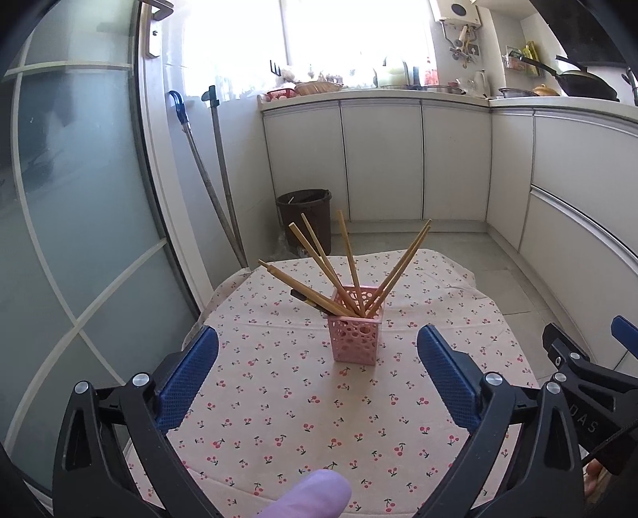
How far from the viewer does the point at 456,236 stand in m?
1.22

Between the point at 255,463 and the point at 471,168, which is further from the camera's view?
the point at 471,168

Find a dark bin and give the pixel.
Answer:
[318,216]

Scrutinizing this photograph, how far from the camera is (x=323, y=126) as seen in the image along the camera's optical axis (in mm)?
1084

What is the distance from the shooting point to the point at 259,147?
3.584 ft

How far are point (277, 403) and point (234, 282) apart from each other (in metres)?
0.38

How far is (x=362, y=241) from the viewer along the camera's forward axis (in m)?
1.29

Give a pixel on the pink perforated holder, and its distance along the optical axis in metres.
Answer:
(355, 338), 0.326 metres

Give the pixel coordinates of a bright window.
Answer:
[351, 36]

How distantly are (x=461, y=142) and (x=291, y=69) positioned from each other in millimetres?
1252

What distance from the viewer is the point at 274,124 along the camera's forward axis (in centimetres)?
111.0

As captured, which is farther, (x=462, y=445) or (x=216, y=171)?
(x=216, y=171)

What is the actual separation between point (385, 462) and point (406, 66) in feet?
5.93

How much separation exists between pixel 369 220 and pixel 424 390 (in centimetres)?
110.5

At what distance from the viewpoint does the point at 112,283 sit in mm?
283

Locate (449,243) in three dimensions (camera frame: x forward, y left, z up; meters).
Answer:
(1.176, -0.694, 0.086)

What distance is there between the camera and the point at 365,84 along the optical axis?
138.8 cm

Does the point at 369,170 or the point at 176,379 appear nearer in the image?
the point at 176,379

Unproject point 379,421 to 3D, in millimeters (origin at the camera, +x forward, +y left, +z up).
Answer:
(262, -78, -210)

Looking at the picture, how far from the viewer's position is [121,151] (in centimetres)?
28.9

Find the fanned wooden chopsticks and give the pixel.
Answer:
(351, 259)
